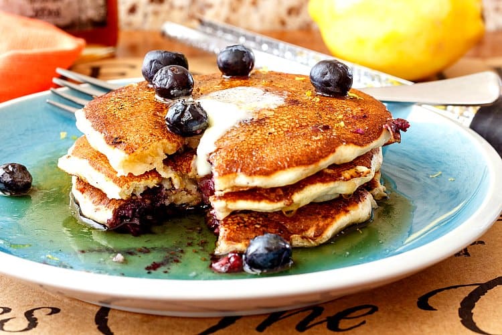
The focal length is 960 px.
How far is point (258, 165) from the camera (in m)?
0.288
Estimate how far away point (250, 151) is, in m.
0.294
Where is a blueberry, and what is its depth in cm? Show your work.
Pixel: (267, 254)
Opposite edges: (243, 260), (290, 249)
Apparent size = √((290 - 243)² + (260 - 249)²) = 48 px
Actual size ≈ 1.4 cm
Distance = focal length · actual size / apparent size = 960 · 1.4 / 48 = 28.0 cm
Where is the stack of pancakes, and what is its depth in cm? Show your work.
Pixel: (235, 159)
Opposite edges: (61, 159), (380, 159)
Apparent size = 380 - 61 = 319 px
Actual size ≈ 10.2 cm
Distance = focal length · actual size / apparent size = 960 · 10.2 / 319 = 30.7 cm
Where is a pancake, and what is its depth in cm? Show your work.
Pixel: (241, 130)
Opposite edges: (78, 127), (397, 130)
Apparent size = √((397 - 78)² + (130 - 127)²) = 319 px
Actual size ≈ 10.2 cm
Distance = focal length · actual size / apparent size = 960 · 10.2 / 319 = 30.7 cm
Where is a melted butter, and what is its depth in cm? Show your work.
Pixel: (229, 116)
Opposite edges: (195, 162), (260, 88)
Apparent size = √((260 - 195)² + (162 - 88)²) = 98 px
Actual size ≈ 3.2 cm
Distance = focal length · actual size / apparent size = 960 · 3.2 / 98 = 31.3 cm
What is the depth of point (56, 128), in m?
0.379
